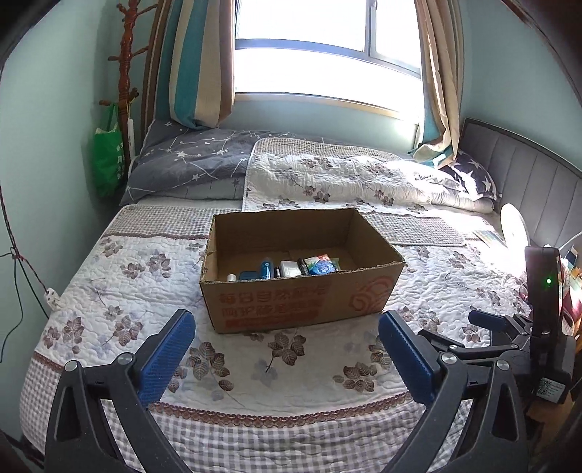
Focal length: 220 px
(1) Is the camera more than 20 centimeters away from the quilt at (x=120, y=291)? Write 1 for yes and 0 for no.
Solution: 1
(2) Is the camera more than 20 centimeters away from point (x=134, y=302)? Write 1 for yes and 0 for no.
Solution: 1
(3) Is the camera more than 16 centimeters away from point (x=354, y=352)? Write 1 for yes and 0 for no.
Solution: 1
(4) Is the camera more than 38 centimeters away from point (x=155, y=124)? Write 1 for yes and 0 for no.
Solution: 1
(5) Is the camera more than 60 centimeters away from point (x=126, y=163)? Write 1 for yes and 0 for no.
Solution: 1
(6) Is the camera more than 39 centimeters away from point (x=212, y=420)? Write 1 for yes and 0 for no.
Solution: 0
